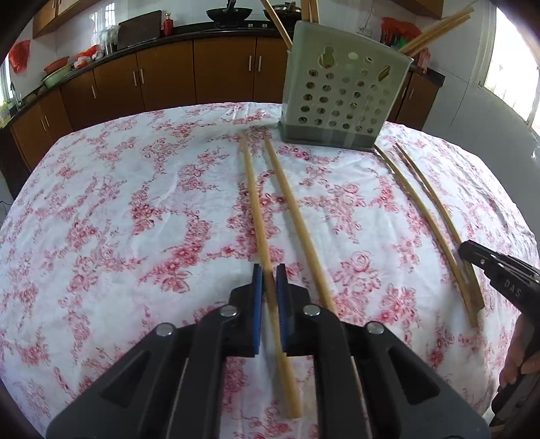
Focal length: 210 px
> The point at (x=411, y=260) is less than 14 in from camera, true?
yes
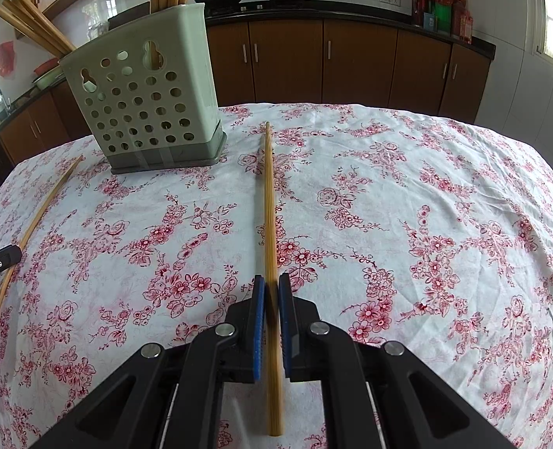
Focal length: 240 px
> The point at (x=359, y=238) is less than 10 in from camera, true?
yes
